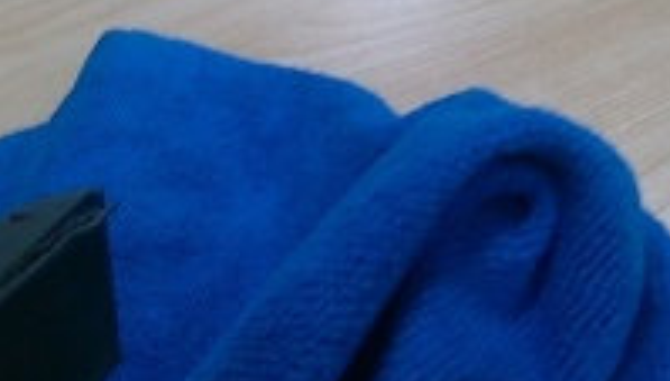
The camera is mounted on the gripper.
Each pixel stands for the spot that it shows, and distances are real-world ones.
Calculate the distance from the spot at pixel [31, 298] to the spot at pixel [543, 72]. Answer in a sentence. Measured point to point, the spot at pixel [31, 298] and the spot at pixel [543, 72] are 175 mm apart.
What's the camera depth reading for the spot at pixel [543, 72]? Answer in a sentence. The estimated depth of the spot at pixel [543, 72] from the camera is 215 mm.
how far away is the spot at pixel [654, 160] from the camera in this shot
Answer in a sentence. The distance between the lens and the spot at pixel [654, 160] is 194 mm.
